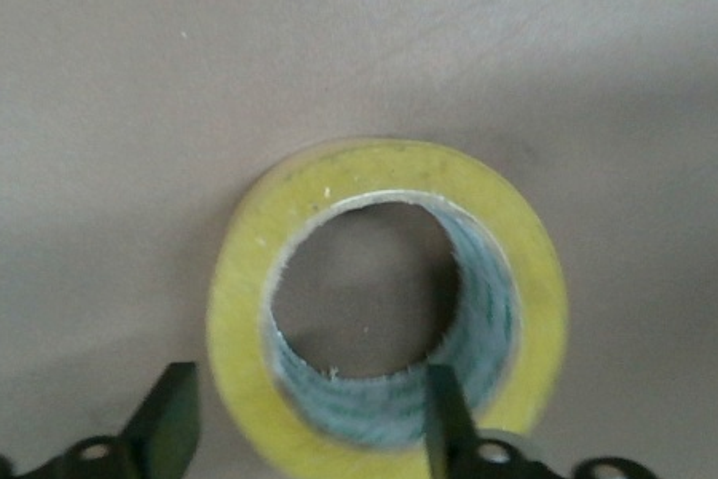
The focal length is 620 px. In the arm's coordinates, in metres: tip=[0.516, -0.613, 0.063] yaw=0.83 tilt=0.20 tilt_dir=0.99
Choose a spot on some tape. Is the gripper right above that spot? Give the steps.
Tape: at (345, 436)
Going straight down, the gripper lands at: (301, 394)
Offset right in the image: about 0.013 m
Offset up in the image: about -0.014 m
Image right, in the arm's axes = (cos(yaw), sin(yaw)) = (cos(0.83), sin(0.83)) = (0.675, 0.738)
Image up, in the arm's axes = (-sin(yaw), cos(yaw)) = (-0.738, 0.675)
Move = offset right * image right + offset up * image up = 0.013 * (0.675, 0.738) + (-0.014) * (-0.738, 0.675) = (0.019, 0.000) m
Goal = tip + move = (0.516, -0.613) + (0.019, 0.000) = (0.535, -0.613) m
Length of the move = sqrt(0.019^2 + 0.000^2) = 0.019 m
Lined up (within 0.02 m)? 0.019 < 0.02, so yes
